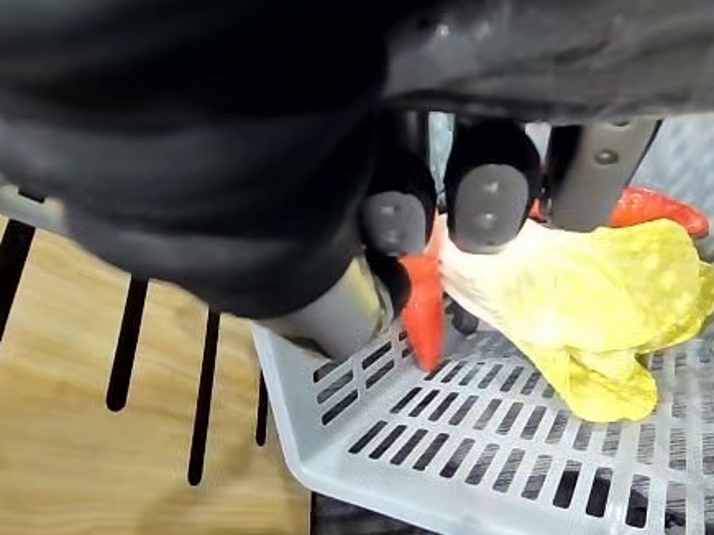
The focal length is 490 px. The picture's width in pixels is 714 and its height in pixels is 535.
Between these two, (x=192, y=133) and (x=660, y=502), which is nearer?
(x=192, y=133)

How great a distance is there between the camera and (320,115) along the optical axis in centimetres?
6.1

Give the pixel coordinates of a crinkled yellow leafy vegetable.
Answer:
(591, 302)

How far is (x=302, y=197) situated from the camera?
2.71 inches

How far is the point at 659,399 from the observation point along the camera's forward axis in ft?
0.983

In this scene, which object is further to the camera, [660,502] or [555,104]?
[660,502]

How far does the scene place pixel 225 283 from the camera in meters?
0.076

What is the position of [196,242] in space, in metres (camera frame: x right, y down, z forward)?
(-0.022, -0.003, 0.070)

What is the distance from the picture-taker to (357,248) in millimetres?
91

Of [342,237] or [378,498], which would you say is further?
[378,498]

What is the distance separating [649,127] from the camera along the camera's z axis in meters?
0.081

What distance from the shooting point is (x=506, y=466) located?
27.5cm

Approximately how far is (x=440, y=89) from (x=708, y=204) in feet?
1.056

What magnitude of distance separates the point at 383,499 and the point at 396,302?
0.642ft

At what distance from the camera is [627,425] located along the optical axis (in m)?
0.281

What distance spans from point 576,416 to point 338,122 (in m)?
0.311

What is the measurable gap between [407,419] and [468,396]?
45 mm

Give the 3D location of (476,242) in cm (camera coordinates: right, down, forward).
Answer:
(2.5, -0.5, 10.3)
